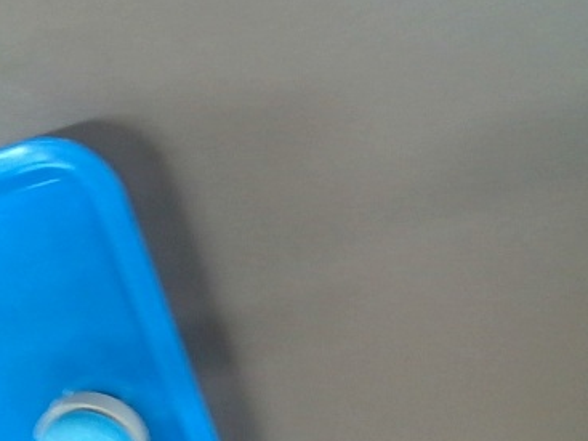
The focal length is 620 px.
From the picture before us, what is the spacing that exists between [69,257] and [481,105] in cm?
22.3

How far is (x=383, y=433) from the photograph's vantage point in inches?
14.09

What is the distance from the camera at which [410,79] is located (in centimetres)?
30.1

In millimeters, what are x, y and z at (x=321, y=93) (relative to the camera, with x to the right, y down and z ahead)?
(12, -60, 302)

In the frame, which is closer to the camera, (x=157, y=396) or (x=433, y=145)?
(x=433, y=145)

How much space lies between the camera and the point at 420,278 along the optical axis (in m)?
0.330

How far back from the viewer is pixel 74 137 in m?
0.308

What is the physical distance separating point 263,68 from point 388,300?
13.7 cm

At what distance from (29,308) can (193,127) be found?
138 millimetres

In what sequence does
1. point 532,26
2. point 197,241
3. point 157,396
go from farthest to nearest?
point 157,396
point 197,241
point 532,26

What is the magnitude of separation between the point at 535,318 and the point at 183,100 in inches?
8.48

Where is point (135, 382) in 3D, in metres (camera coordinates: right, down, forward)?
(-0.091, 0.093, 0.347)

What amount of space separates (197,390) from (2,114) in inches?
6.80

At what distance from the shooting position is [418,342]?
0.340 meters

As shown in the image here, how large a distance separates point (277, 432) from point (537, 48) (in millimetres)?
244

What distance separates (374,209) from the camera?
1.047 feet

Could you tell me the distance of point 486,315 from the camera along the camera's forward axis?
1.101 feet

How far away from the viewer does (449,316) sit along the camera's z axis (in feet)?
1.103

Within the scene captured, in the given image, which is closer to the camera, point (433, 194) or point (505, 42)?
point (505, 42)

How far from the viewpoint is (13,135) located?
30.8cm

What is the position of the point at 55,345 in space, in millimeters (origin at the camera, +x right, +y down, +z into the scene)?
(-136, 71, 340)

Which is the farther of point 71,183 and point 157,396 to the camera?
point 157,396

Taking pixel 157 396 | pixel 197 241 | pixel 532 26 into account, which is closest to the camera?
pixel 532 26
